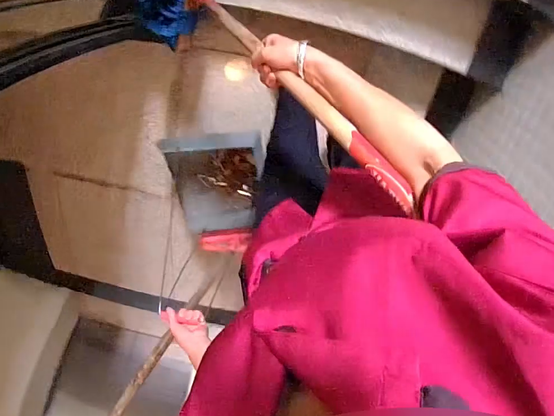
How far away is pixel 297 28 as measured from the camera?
3.431ft

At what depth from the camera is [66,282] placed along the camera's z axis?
6.115 ft

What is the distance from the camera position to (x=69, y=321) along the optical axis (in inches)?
69.77

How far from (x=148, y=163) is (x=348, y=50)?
34.33 inches

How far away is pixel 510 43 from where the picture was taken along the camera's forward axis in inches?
31.05

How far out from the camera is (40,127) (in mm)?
1328

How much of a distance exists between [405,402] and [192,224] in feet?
4.131

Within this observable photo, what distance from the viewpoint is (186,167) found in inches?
46.33

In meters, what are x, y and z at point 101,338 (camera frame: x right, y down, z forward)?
(-1.044, 0.723, 1.718)

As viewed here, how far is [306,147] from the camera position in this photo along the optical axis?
721 millimetres

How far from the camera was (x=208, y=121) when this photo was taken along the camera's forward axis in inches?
49.04

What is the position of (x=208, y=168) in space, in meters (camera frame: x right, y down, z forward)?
(-0.235, -0.132, 1.153)

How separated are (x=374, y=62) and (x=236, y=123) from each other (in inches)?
20.94

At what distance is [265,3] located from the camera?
841 millimetres

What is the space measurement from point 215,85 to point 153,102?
0.248 m

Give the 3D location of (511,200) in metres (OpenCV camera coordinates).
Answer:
(0.180, -0.007, 0.224)

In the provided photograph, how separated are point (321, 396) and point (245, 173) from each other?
0.991m

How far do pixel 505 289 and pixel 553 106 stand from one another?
33.52 inches
